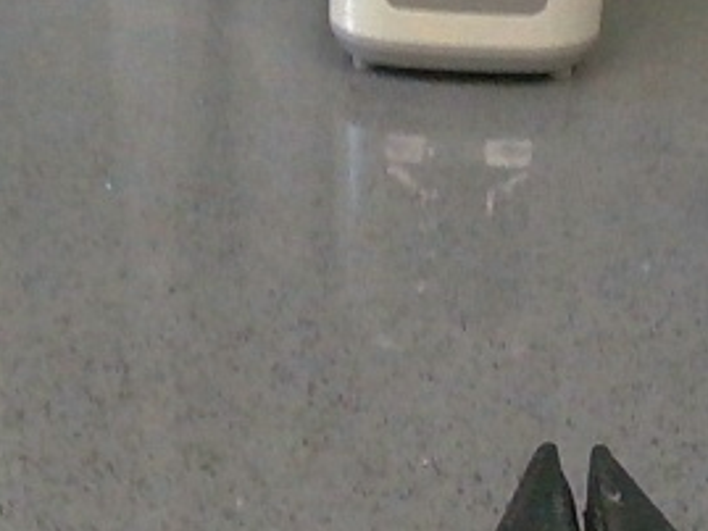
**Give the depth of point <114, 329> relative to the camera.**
approximately 0.382 metres

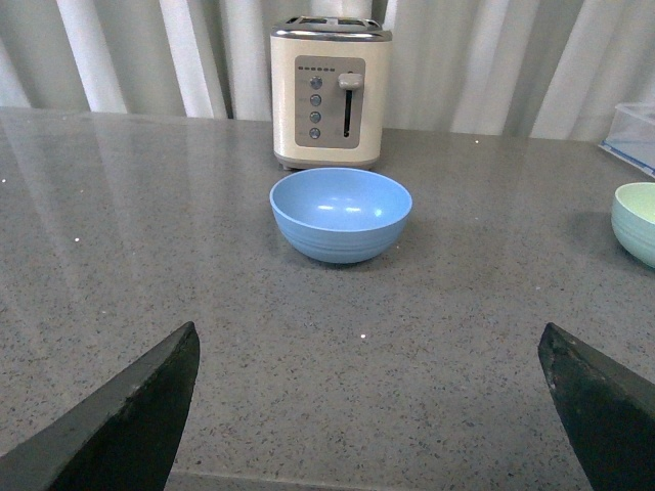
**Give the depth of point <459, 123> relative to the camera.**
approximately 0.764 metres

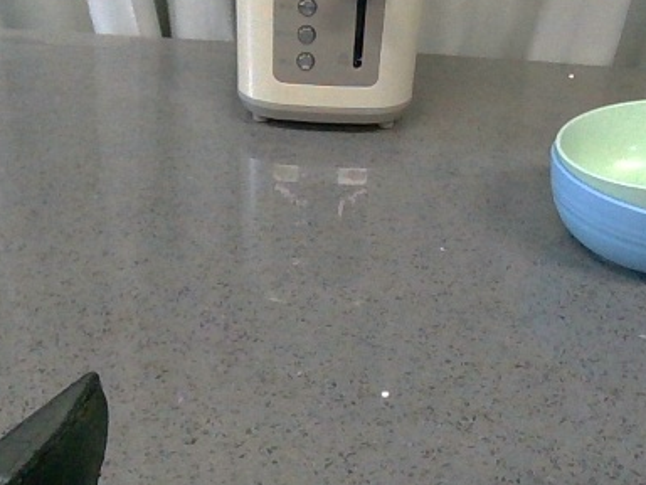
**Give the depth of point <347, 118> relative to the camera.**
approximately 0.564 metres

